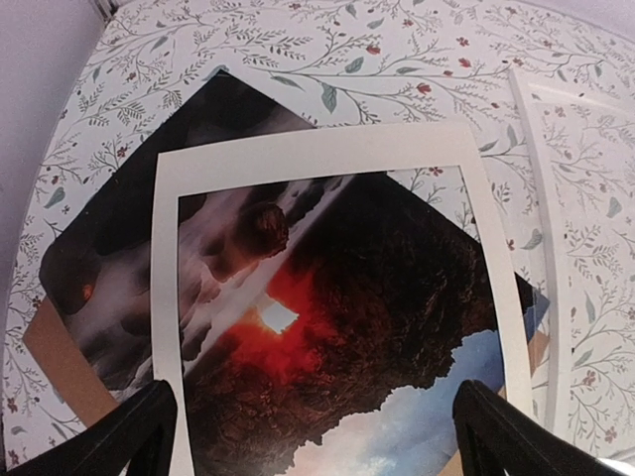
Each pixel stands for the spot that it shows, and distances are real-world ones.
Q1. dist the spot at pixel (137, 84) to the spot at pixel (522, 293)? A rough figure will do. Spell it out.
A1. forty-five centimetres

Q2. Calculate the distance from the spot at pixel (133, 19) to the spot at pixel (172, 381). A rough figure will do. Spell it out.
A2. forty-nine centimetres

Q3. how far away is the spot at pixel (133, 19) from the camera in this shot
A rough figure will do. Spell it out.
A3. thirty-eight centimetres

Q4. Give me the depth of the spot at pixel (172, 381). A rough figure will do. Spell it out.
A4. twenty-three centimetres

